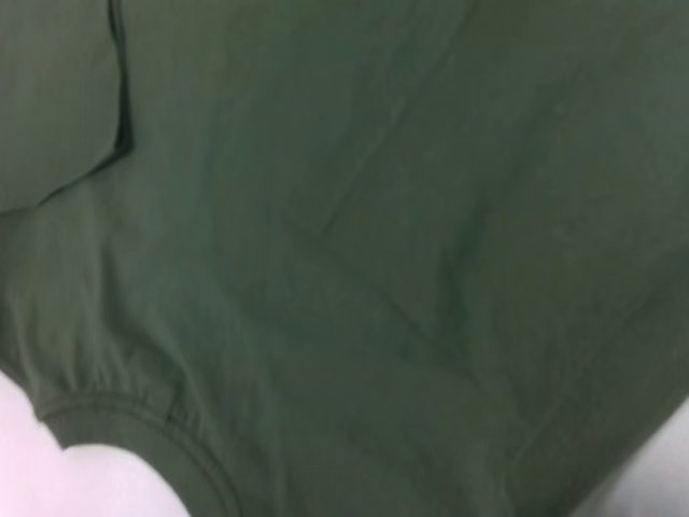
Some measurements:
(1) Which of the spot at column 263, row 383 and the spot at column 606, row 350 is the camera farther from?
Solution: the spot at column 263, row 383
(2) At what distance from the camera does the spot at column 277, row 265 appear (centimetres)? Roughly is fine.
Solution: 28 centimetres
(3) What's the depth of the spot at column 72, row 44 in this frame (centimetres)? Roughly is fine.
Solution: 39 centimetres
